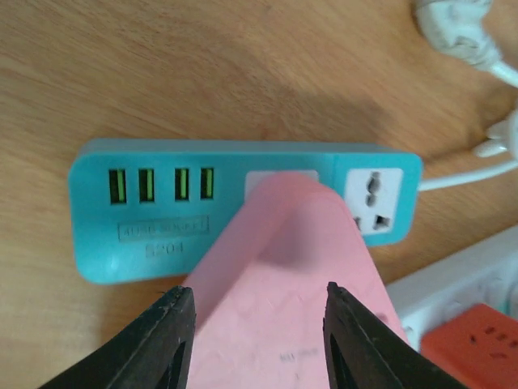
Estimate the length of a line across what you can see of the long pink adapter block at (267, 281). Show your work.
Actual size ≈ 7.4 cm
Edge pixels: (184, 284), (379, 278)
Size in pixels = √((379 - 184)² + (284 - 278)²) = 195 px
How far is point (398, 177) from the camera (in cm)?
15.9
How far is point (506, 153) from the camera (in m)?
0.24
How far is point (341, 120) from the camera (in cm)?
17.5
